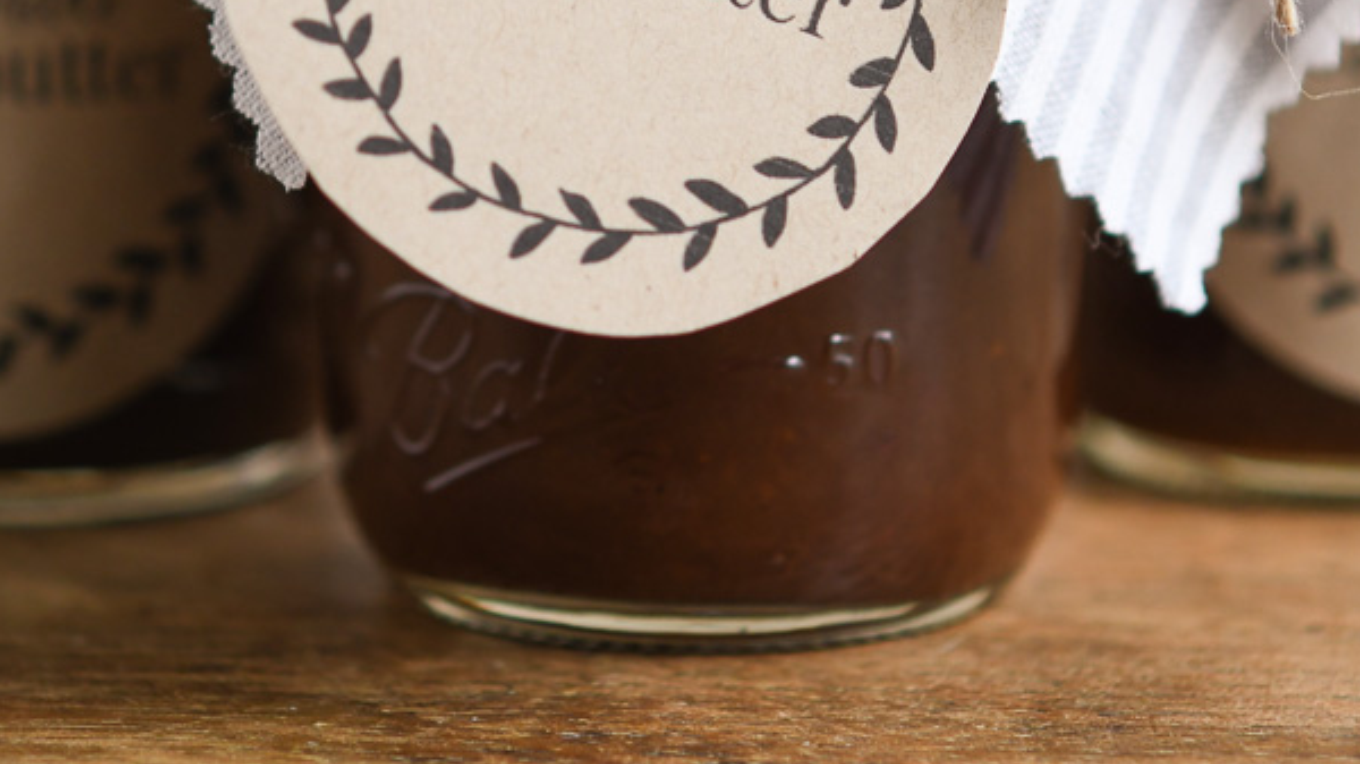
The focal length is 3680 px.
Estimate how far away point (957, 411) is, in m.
0.333
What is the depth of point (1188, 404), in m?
0.383
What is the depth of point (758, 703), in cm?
32.7
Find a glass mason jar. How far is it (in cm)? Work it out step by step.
Position in the image: (728, 434)
Edge pixels: (350, 499), (1068, 382)
Apparent span = √((1068 - 350)² + (499 - 382)²) = 727 px
True span ≈ 6.5 cm
Depth = focal length × true span / apparent span = 3680 × 6.5 / 727 = 32.9 cm
